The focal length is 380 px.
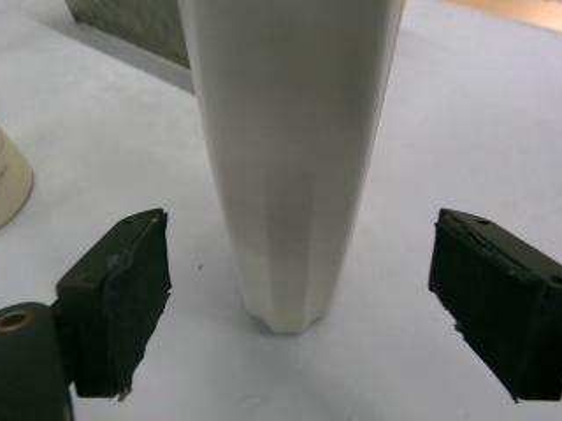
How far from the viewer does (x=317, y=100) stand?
0.286 feet

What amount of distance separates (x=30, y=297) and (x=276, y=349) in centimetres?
13.4

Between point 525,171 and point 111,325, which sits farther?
point 525,171

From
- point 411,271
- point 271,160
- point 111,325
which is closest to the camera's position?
point 111,325

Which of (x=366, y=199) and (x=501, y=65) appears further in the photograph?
(x=501, y=65)

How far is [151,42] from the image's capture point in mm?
302

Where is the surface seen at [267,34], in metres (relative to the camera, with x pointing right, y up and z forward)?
(-0.003, 0.035, 0.076)

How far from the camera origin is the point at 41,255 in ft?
0.693

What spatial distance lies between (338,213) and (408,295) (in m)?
0.097

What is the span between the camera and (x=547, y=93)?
0.277 meters

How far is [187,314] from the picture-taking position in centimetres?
19.2

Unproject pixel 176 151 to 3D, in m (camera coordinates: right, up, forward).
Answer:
(-0.070, 0.040, 0.254)

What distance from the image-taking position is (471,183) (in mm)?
234

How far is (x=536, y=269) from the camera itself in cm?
7.2

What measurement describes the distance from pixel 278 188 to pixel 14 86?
302mm

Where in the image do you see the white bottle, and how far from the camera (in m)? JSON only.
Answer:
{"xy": [290, 158], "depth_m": 0.099}

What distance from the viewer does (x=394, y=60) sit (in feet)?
0.995

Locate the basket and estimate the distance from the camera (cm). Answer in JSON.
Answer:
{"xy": [132, 27], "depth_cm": 30.2}

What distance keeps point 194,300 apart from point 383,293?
9.7 centimetres
